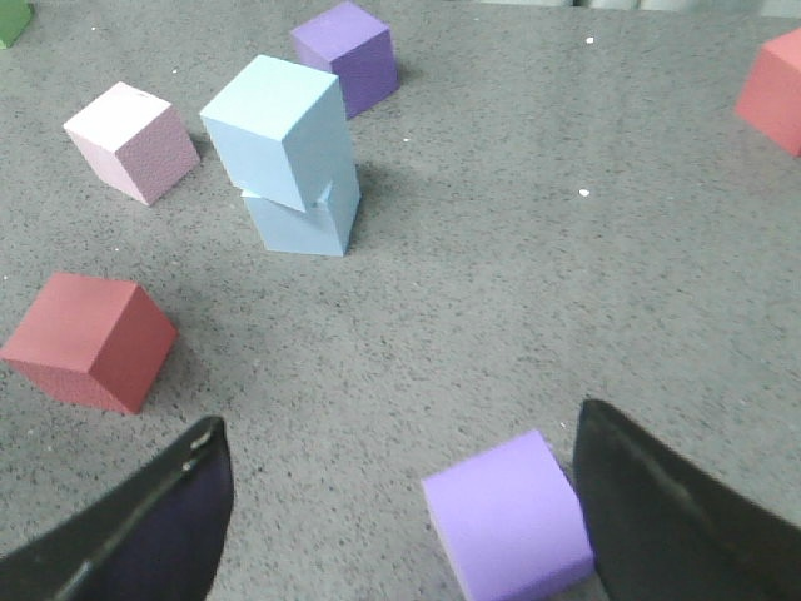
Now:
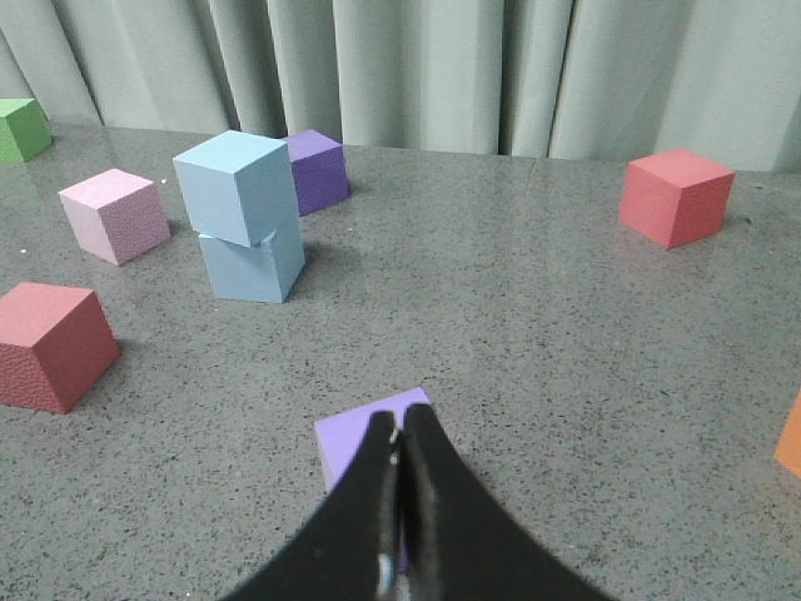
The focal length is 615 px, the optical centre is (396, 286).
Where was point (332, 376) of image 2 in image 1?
[414, 359]
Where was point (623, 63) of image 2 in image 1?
out of view
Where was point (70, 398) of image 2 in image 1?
[137, 400]
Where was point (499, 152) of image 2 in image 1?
[576, 2]
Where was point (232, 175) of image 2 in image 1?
[279, 142]
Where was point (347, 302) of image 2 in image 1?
[417, 252]
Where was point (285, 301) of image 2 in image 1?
[347, 253]
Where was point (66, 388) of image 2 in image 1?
[131, 393]
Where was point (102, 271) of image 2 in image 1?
[132, 213]
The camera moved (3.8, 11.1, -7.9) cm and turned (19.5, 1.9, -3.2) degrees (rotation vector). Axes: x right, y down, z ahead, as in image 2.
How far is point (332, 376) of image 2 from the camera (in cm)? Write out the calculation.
Same point in image 1: (414, 359)
Lens distortion: small
Corrected for the turn = (414, 359) rotated by (-19.5, -1.9, 3.2) degrees = (383, 590)
Disparity in y = 590 - 376 = 214 px
Pixels from centre = 590 - 286 = 304 px
Depth = (focal length * move down - pixels from centre * move ahead) / disparity = (615 * 11.1 - 304 * (-7.9)) / 214 = (6826.5 - (-2401.6)) / 214 = 9228.1 / 214 = 43.1 cm
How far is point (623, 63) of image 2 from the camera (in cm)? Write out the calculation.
Same point in image 1: out of view, so can't triangulate
Depth by eye ≈ 64.8 cm
